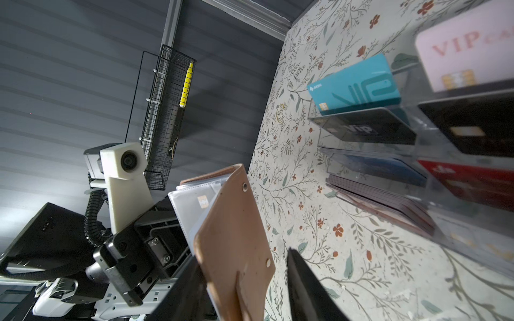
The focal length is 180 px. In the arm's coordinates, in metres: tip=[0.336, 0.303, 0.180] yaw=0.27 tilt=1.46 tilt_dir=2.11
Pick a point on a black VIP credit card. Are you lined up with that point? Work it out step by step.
Black VIP credit card: at (373, 125)
Where the gripper would land if lowered straight down: (444, 289)
Gap right in the picture ≈ 0.058 m (measured parallel to the ground, though from here the point appears left of the landing spot)
Gap up in the picture ≈ 0.086 m
Picture right, in the arm's axes = (cos(yaw), sin(yaw)) = (cos(0.27), sin(0.27)) = (0.964, 0.267)
Picture up, in the arm's axes = (-sin(yaw), cos(yaw)) = (-0.267, 0.964)
Move = gap right × picture right + gap up × picture up = 0.058 × (0.964, 0.267) + 0.086 × (-0.267, 0.964) = (0.033, 0.098) m
New position = tip + move = (0.336, 0.303) + (0.033, 0.098) = (0.369, 0.401) m
Length of the move = √(0.033² + 0.098²) = 0.103 m
Lined up (within 0.02 m)? 0.103 ≥ 0.02, so no
